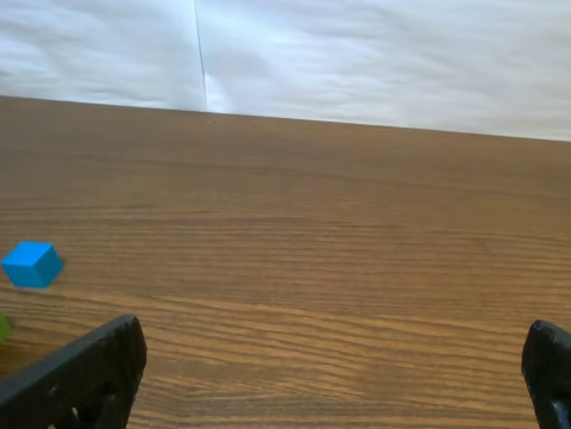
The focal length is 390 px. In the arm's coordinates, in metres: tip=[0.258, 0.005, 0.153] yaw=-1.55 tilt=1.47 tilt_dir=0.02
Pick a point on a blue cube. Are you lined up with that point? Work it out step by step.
Blue cube: at (32, 266)
Spot straight below the gripper: below the picture
Error right in the picture: about -0.233 m
Error up in the picture: about 0.161 m
Picture right, in the arm's axes = (cos(yaw), sin(yaw)) = (cos(-1.55), sin(-1.55)) = (0.021, -1.000)
Picture up, in the arm's axes = (-sin(yaw), cos(yaw)) = (1.000, 0.021)
Move = error right * picture right + error up * picture up = -0.233 * (0.021, -1.000) + 0.161 * (1.000, 0.021) = (0.156, 0.236) m
New position = tip + move = (0.258, 0.005) + (0.156, 0.236) = (0.414, 0.241) m
Length of the move = sqrt(0.156^2 + 0.236^2) = 0.283 m
Lined up (within 0.02 m)? 0.283 >= 0.02, so no
